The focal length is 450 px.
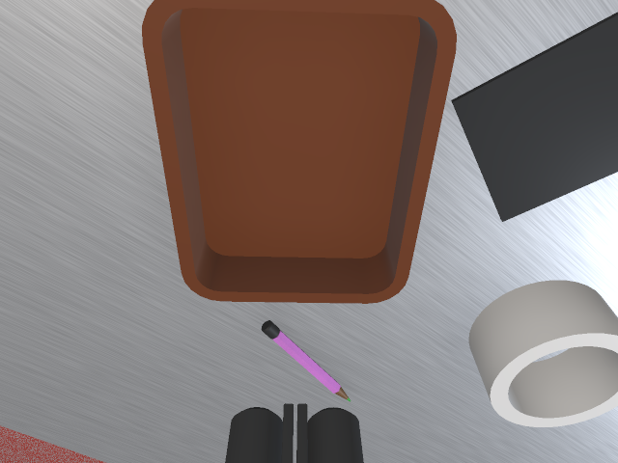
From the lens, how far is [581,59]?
0.22 meters

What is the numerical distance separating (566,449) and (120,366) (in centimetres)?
41.8

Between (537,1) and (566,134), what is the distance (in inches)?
2.87

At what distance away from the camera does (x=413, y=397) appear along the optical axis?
0.39 m

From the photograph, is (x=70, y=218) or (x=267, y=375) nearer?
(x=70, y=218)

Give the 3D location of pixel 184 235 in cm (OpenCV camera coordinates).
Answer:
(-6.6, 0.2, 24.1)

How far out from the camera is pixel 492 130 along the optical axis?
24.4 cm

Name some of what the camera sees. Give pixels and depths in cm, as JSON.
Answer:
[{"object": "tile", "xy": [547, 122], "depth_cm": 24.2}, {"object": "tray", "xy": [297, 141], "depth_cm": 24.6}, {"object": "pencil", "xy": [302, 358], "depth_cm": 34.2}]

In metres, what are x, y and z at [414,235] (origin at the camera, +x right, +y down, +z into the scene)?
(0.056, 0.002, 0.243)

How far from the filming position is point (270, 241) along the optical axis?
0.28 metres

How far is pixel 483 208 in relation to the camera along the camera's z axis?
0.908ft

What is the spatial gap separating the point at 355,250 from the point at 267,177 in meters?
0.07

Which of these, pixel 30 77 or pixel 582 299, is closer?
pixel 30 77

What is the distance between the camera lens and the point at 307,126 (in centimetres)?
24.2

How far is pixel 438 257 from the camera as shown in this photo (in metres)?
0.30

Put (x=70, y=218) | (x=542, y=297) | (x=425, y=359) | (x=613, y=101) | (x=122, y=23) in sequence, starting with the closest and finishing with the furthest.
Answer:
1. (x=122, y=23)
2. (x=613, y=101)
3. (x=70, y=218)
4. (x=542, y=297)
5. (x=425, y=359)

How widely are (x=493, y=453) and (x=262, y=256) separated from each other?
1.065ft

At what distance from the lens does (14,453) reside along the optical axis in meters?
1.89
